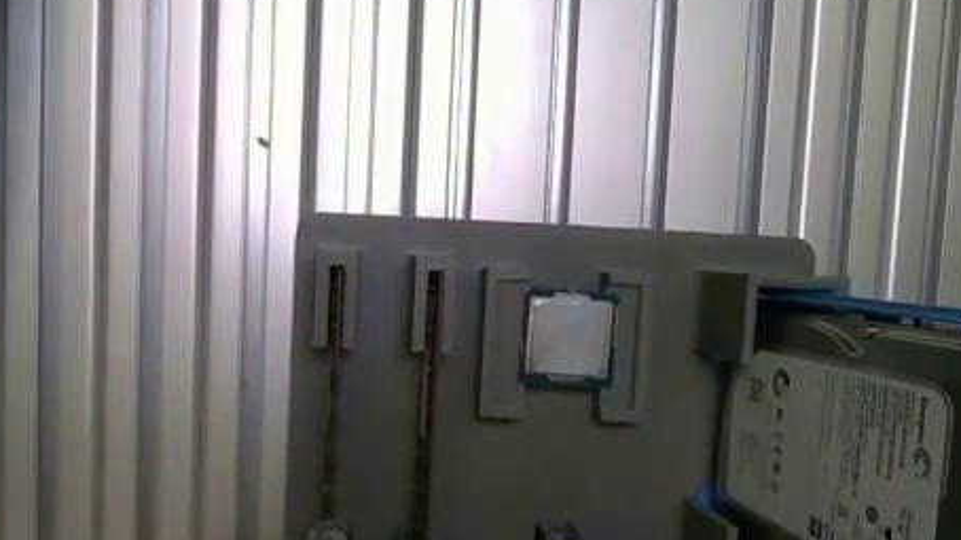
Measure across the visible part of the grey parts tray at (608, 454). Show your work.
Real size ≈ 16.8 cm
Opposite edges: (291, 454), (710, 476)
Apparent size = √((710 - 291)² + (476 - 454)²) = 420 px
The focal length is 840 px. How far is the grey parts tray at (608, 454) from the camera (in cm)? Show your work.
Depth = focal length · real size / apparent size = 840 · 16.8 / 420 = 33.6 cm
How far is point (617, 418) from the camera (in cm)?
32.5
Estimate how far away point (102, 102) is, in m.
0.322
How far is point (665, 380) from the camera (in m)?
0.333
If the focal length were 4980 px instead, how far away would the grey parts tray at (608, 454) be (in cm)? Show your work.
Depth = focal length · real size / apparent size = 4980 · 16.8 / 420 = 199.2 cm
